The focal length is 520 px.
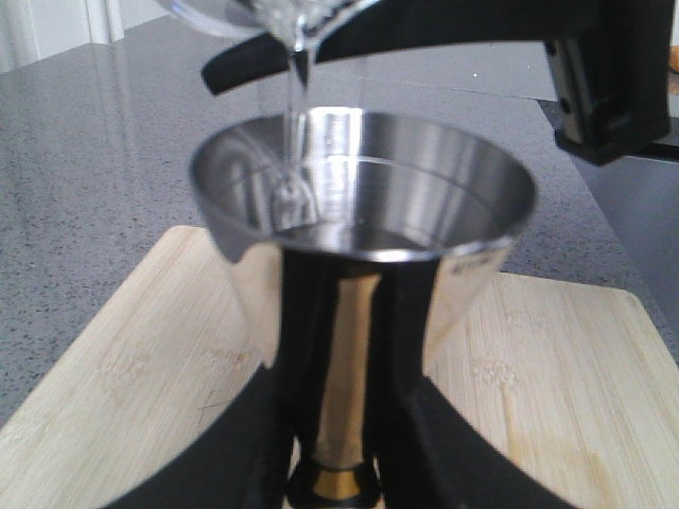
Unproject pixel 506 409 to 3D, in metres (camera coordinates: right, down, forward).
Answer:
(0.070, 0.074, 0.220)

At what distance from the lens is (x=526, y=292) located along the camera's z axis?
0.29 meters

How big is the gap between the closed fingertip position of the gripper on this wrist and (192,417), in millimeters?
110

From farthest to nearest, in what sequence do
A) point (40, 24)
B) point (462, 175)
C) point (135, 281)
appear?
point (40, 24)
point (135, 281)
point (462, 175)

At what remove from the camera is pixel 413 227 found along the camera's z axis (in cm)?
9.1

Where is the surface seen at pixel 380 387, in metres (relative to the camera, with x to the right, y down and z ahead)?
(0.006, 0.022, 0.075)

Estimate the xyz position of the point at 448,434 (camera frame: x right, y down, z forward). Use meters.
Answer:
(0.016, 0.031, 0.080)

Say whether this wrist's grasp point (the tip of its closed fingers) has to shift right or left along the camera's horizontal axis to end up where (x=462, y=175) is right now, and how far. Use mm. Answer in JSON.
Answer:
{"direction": "right", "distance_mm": 20}

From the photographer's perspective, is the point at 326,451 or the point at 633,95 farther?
the point at 633,95

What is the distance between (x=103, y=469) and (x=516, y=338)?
0.19 m

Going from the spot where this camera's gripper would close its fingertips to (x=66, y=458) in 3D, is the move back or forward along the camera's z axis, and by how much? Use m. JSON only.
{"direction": "forward", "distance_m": 0.067}

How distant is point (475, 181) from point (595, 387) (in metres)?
0.19

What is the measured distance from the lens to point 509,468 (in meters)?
0.07

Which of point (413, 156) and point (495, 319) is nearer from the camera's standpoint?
point (413, 156)

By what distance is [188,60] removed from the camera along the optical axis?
0.71 m

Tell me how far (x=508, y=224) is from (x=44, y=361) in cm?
24.0

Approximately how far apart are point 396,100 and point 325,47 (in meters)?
0.57

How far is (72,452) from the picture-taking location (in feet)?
0.61

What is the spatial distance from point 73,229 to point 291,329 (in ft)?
1.06

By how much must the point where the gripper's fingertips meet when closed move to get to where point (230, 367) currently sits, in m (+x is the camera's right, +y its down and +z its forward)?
(-0.047, 0.025, 0.110)

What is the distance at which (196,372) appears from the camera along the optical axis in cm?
22.2

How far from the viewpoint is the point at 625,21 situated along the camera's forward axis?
106 mm

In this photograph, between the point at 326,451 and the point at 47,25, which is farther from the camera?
the point at 47,25

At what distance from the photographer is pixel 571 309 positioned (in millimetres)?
284

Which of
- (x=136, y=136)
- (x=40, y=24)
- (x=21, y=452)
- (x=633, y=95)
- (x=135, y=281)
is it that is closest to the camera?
(x=633, y=95)

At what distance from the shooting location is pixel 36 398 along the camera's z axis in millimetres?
204
